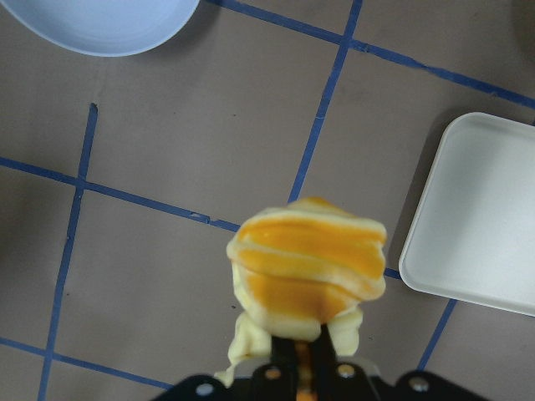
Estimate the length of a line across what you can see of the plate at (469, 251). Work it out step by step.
Real size ≈ 22.3 cm
Edge pixels: (464, 299), (503, 119)
Apparent size = √((503 − 464)² + (299 − 119)²) = 184 px
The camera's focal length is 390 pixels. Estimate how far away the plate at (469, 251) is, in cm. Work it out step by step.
Depth = focal length × real size ÷ apparent size = 390 × 22.3 ÷ 184 = 47.3 cm
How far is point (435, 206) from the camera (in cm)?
46.0
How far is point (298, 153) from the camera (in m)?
0.448
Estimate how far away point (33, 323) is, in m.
0.505
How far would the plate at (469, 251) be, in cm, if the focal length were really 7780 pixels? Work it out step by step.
Depth = focal length × real size ÷ apparent size = 7780 × 22.3 ÷ 184 = 942.9 cm
